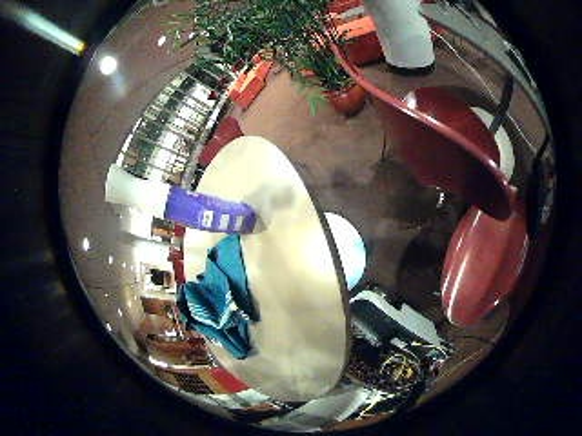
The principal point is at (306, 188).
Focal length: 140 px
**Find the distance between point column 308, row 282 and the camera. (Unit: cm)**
14.0 centimetres

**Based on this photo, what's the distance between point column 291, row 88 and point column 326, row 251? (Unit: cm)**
275.0 centimetres

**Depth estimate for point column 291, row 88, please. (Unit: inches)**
86.3 inches

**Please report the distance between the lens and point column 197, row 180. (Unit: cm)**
368.2 centimetres

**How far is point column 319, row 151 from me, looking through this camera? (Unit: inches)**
51.2 inches

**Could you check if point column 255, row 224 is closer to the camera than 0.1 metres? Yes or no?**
no

